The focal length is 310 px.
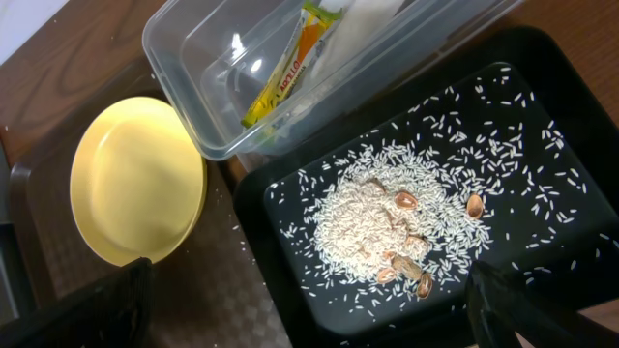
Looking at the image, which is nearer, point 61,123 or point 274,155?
point 274,155

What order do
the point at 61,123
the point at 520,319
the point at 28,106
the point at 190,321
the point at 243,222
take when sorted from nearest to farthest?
the point at 520,319 < the point at 243,222 < the point at 190,321 < the point at 61,123 < the point at 28,106

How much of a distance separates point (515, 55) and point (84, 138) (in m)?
0.445

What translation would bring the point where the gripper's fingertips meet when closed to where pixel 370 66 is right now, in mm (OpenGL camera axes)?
(45, 110, -126)

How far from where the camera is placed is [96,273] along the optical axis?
0.368m

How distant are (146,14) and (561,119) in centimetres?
43.4

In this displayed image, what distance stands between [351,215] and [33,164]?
0.427 m

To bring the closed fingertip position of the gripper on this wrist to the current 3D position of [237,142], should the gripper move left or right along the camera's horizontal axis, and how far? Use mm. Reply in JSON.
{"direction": "left", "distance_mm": 47}

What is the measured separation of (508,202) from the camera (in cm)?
24.3

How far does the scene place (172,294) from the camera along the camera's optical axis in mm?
334

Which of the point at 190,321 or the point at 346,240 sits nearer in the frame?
the point at 346,240

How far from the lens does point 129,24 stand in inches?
14.96

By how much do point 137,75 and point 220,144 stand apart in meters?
0.214

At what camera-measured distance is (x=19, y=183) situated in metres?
0.415

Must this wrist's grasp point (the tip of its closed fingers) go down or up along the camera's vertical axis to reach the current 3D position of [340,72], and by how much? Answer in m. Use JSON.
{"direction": "up", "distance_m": 0.101}

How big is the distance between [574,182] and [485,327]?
211 mm

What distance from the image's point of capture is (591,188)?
8.91 inches

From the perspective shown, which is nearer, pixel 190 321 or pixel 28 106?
pixel 190 321

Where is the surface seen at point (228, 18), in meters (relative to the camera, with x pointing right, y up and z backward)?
(-0.068, 0.133, -0.271)

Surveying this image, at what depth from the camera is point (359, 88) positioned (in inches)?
9.60

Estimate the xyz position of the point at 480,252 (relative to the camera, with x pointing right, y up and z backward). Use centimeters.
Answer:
(13.7, -6.3, -24.7)

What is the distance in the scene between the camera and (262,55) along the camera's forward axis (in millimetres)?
315

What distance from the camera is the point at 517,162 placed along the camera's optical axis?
0.794 ft

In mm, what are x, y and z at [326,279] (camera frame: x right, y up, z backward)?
(18, -97, -285)

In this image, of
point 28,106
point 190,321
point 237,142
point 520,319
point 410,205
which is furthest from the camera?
point 28,106

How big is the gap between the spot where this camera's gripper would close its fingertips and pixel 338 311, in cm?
20.8

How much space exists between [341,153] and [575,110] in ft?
0.583
